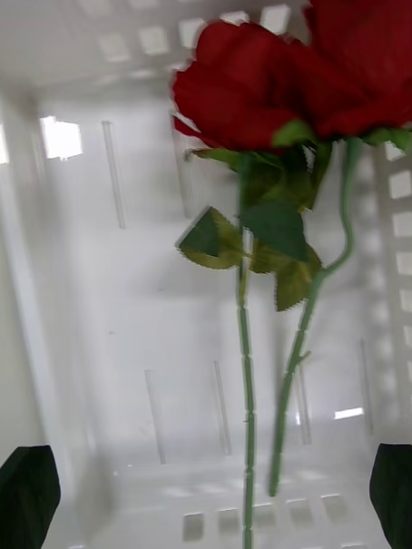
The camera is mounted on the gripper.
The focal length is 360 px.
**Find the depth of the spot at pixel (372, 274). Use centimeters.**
About 24.9 cm from the camera.

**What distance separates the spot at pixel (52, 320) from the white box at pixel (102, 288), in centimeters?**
Around 4.0 cm.

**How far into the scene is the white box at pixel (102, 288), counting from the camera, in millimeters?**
The white box at pixel (102, 288) sits about 254 mm away.

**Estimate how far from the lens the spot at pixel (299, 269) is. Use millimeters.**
Its depth is about 230 mm.

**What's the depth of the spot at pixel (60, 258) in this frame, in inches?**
It's 9.9 in away.

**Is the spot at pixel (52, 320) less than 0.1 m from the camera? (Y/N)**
N

